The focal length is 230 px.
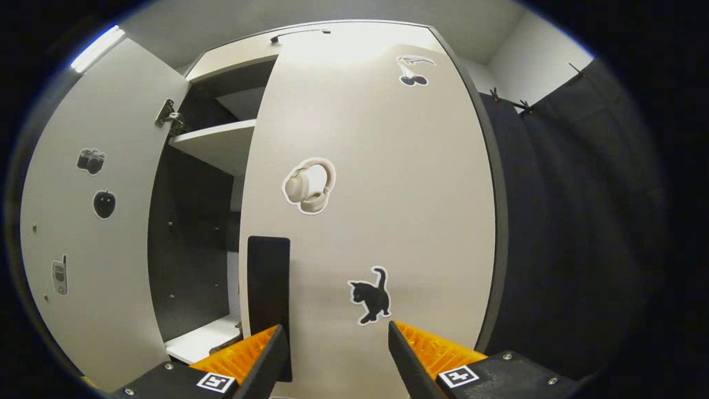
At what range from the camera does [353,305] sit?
0.597 feet

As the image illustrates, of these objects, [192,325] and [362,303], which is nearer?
[362,303]

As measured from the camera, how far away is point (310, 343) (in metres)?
0.172

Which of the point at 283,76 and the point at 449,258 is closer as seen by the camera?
the point at 449,258

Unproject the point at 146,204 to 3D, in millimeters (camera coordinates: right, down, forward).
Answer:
(-346, -3, 249)

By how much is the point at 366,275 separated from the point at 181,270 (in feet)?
1.362

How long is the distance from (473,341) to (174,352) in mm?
482

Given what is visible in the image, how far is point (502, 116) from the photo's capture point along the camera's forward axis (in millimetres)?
699

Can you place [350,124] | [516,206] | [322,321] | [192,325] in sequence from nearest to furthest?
[322,321], [350,124], [192,325], [516,206]

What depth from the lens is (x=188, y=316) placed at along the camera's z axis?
0.323 meters

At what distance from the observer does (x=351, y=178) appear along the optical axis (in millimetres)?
212

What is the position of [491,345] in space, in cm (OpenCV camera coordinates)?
(50.1, 54.1, 48.9)

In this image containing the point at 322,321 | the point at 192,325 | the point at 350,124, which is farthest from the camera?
the point at 192,325

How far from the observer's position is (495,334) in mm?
500

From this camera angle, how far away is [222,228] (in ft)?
1.711

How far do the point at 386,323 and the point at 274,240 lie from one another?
0.137 m

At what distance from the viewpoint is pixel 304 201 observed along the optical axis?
0.680 feet

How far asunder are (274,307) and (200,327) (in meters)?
0.406

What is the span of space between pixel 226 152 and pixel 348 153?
31.4cm

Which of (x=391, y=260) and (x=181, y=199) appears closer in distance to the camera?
(x=391, y=260)

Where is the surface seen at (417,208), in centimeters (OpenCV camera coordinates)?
(5.9, 0.9, 20.2)

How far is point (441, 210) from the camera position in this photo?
20.0 centimetres

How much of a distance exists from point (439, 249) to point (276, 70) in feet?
1.085
